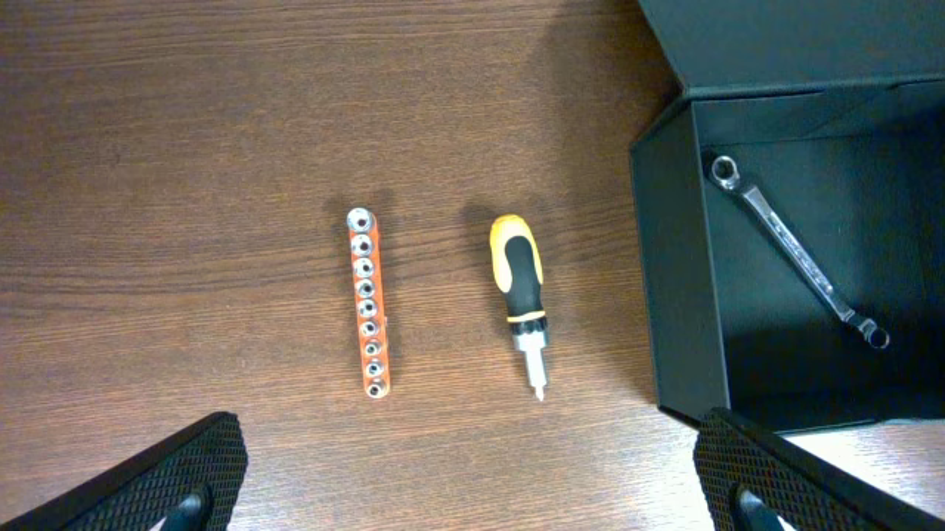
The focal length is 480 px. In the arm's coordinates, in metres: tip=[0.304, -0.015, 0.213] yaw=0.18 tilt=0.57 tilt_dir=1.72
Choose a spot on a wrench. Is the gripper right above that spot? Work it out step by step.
Wrench: pixel (727, 177)
Where the gripper would land: (464, 355)
Gap right in the picture ≈ 0.180 m
Gap up in the picture ≈ 0.122 m
Picture right, in the arm's axes = (cos(yaw), sin(yaw)) = (cos(0.18), sin(0.18)) = (0.984, 0.179)
Picture up, in the arm's axes = (-sin(yaw), cos(yaw)) = (-0.179, 0.984)
Move = gap right × picture right + gap up × picture up = 0.180 × (0.984, 0.179) + 0.122 × (-0.179, 0.984) = (0.155, 0.152) m
Target = tip + move = (0.304, -0.015) + (0.155, 0.152) = (0.459, 0.137) m
Distance to move = √(0.155² + 0.152²) = 0.217 m
Lined up (within 0.02 m)? 0.217 ≥ 0.02, so no
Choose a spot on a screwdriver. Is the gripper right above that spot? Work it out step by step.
Screwdriver: pixel (517, 263)
Where the gripper would land: (464, 355)
Gap right in the picture ≈ 0.032 m
Gap up in the picture ≈ 0.057 m
Picture right, in the arm's axes = (cos(yaw), sin(yaw)) = (cos(0.18), sin(0.18)) = (0.984, 0.179)
Picture up, in the arm's axes = (-sin(yaw), cos(yaw)) = (-0.179, 0.984)
Move = gap right × picture right + gap up × picture up = 0.032 × (0.984, 0.179) + 0.057 × (-0.179, 0.984) = (0.021, 0.062) m
Target = tip + move = (0.304, -0.015) + (0.021, 0.062) = (0.325, 0.047) m
Distance to move = √(0.021² + 0.062²) = 0.065 m
Lined up (within 0.02 m)? 0.065 ≥ 0.02, so no
